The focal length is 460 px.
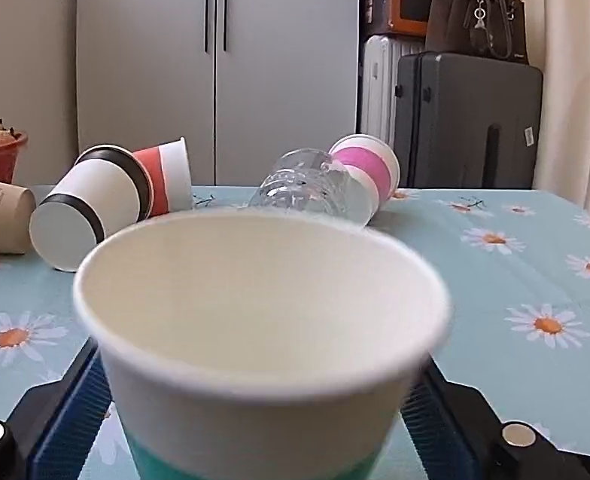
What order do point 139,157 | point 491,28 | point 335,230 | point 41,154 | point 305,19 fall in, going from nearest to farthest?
1. point 335,230
2. point 139,157
3. point 491,28
4. point 41,154
5. point 305,19

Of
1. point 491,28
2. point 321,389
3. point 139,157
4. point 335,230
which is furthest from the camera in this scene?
point 491,28

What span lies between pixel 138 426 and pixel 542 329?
0.243 metres

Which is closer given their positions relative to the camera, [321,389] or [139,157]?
[321,389]

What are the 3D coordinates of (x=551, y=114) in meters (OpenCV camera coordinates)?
(0.707, -0.330, 1.098)

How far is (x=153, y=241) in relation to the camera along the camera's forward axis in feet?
0.357

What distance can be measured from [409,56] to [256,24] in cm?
55.1

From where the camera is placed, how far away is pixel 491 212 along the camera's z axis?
1.552ft

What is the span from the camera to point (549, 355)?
0.218 m

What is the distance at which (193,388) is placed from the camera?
61mm

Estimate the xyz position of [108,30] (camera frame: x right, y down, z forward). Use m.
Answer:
(-0.633, -0.721, 1.395)

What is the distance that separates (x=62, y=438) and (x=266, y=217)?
0.073 meters

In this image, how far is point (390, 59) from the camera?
53.34 inches

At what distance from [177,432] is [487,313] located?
0.782 ft

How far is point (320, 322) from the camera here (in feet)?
0.381

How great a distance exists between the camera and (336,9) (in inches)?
57.63

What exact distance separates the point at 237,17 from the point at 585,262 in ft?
4.627

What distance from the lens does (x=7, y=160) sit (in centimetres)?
38.4

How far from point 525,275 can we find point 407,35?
1.169 metres

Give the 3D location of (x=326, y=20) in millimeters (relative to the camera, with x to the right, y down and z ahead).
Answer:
(118, -749, 1475)

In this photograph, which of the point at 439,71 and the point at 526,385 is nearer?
the point at 526,385

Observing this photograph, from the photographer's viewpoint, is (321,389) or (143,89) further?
(143,89)

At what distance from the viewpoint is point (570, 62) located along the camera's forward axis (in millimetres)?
1006
